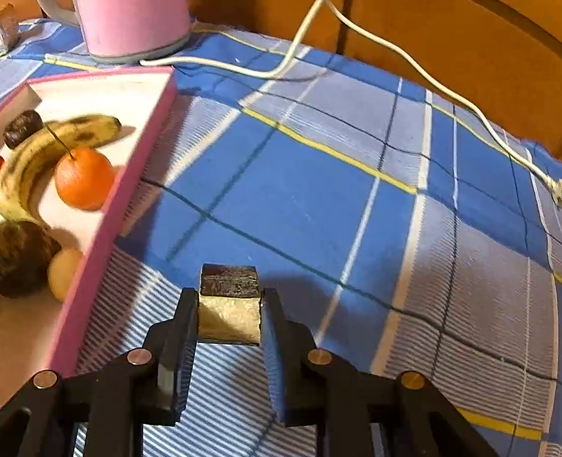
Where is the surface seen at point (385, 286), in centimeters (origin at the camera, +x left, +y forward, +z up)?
(-6.7, 18.9, -3.7)

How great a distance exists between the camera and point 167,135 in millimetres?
228

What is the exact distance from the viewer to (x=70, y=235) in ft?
0.54

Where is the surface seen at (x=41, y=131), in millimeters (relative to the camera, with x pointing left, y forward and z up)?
(185, 184, 76)

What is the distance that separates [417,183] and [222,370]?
8.19 inches

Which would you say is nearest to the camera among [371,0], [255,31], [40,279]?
[40,279]

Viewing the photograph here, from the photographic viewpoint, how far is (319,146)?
25.3cm

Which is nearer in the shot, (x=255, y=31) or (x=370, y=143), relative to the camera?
(x=370, y=143)

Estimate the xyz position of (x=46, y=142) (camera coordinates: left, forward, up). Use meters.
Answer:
(0.175, 0.181, 0.065)

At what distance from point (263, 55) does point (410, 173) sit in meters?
0.23

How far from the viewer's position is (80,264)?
0.13 metres

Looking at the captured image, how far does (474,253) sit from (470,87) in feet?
0.91

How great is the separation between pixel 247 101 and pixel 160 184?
4.92 inches

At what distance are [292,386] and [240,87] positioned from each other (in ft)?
0.92

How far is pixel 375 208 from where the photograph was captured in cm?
22.5

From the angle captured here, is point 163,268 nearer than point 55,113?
Yes

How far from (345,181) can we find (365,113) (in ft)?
0.35

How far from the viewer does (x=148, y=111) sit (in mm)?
247

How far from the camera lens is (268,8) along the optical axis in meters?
0.38

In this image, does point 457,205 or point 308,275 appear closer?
point 308,275

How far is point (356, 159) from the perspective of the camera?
253 mm

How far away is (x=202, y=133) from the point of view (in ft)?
0.77

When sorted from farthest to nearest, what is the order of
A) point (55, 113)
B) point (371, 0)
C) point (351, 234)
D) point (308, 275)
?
point (371, 0)
point (55, 113)
point (351, 234)
point (308, 275)
